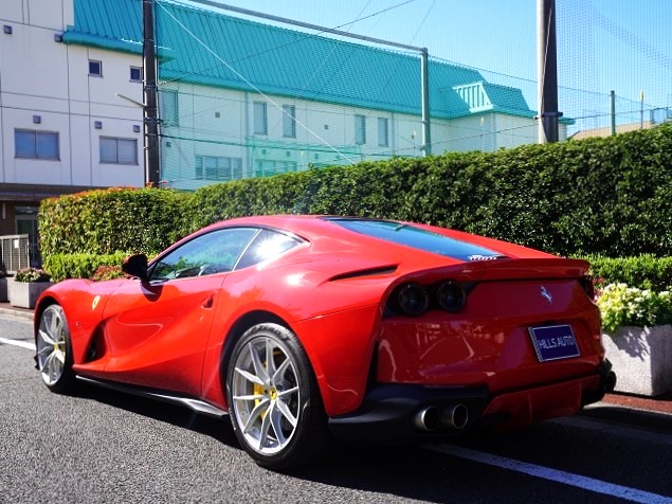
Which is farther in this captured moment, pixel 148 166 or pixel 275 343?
pixel 148 166

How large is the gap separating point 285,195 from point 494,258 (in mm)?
7724

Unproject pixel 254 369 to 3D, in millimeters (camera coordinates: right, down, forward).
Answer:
(-435, 625, 4016)

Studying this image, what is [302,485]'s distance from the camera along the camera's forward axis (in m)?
3.70

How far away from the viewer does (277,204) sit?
449 inches

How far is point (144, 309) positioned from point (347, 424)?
6.55 feet

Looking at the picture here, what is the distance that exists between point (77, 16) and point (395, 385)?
32.5 metres

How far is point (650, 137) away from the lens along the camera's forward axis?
7367 millimetres

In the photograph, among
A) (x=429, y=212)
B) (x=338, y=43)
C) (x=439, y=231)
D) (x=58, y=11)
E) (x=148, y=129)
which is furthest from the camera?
(x=58, y=11)

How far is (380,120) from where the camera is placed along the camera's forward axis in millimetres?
19625

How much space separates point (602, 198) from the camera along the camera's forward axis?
777cm

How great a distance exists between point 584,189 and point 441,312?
4.94 m

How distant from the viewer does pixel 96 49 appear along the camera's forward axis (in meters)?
32.1

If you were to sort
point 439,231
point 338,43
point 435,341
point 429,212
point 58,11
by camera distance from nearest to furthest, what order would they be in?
point 435,341, point 439,231, point 429,212, point 338,43, point 58,11

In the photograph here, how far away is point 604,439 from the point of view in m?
4.48

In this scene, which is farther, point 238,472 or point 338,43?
point 338,43

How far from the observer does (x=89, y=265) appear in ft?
47.3

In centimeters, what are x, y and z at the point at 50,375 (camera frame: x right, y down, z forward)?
(-230, 99, 604)

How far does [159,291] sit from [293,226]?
1.10 metres

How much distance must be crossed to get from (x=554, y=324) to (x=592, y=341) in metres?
0.34

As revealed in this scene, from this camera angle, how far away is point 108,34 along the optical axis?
32.3 m

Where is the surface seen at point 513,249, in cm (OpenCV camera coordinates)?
(104, -2, 439)
